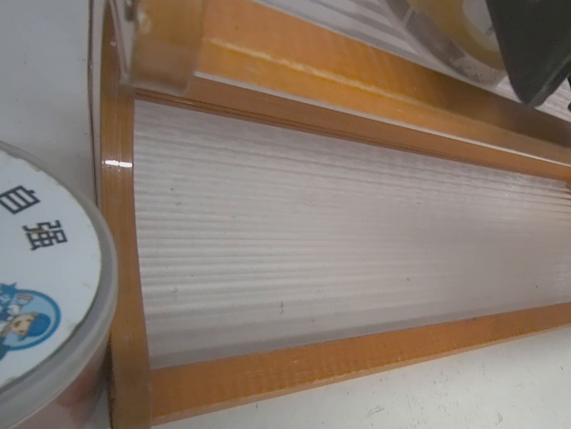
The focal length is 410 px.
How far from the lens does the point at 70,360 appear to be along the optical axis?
13.6 cm

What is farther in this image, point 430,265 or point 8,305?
point 430,265

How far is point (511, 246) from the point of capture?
1.142ft

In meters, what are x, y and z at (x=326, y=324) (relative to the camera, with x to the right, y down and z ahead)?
(0.025, 0.062, 0.252)

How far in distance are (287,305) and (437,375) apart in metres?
0.11

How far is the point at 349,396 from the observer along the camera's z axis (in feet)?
0.78

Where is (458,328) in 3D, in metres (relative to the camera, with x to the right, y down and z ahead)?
(0.113, 0.073, 0.255)

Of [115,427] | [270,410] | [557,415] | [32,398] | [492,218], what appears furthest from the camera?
[492,218]

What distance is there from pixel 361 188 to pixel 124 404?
8.02 inches

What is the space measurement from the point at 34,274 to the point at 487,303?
0.28 m

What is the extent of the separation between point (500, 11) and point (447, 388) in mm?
232

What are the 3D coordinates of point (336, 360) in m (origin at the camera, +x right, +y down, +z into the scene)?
(0.027, 0.073, 0.219)

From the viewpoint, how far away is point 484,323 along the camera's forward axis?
0.872 ft

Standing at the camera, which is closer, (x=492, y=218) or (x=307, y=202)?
(x=307, y=202)

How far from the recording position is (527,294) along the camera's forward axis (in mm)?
321

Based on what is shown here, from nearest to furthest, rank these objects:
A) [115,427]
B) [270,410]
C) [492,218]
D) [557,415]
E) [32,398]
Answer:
[32,398] < [115,427] < [270,410] < [557,415] < [492,218]

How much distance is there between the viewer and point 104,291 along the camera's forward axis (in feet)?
0.49

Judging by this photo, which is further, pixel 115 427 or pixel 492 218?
pixel 492 218

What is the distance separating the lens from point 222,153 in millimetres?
299

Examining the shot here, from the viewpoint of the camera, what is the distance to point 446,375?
262 millimetres

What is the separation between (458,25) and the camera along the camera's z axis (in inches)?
5.24

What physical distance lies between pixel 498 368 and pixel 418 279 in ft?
0.29

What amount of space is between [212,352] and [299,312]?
0.05 m
